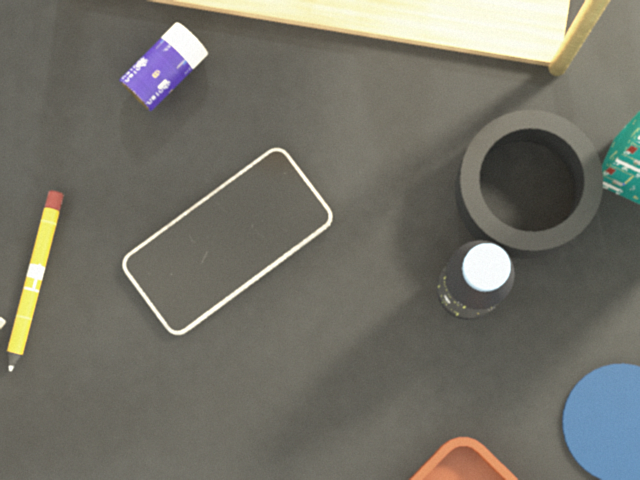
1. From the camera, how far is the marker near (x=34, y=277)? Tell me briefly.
112.7 cm or so.
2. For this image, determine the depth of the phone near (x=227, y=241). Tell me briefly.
Estimated at 113.3 cm.
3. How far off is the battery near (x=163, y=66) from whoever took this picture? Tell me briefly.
About 112.7 cm from the camera.
